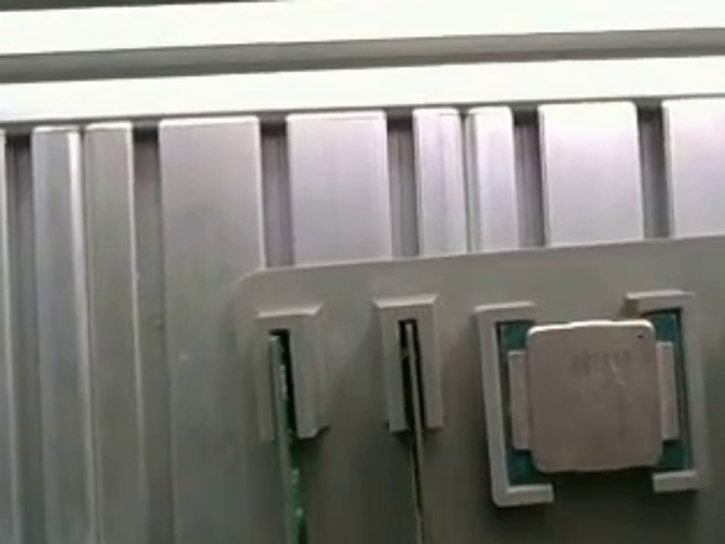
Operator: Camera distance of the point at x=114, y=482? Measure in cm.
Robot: Roughly 28.4 cm from the viewpoint.
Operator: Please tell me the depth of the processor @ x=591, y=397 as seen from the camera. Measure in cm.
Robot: Looks like 26.0 cm.
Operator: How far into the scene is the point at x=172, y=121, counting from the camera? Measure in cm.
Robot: The depth is 29.3 cm.
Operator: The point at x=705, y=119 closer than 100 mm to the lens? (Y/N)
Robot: N
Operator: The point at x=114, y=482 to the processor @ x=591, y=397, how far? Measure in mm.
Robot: They're about 147 mm apart.
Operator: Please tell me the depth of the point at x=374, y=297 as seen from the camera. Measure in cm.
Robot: 27.9 cm or so.
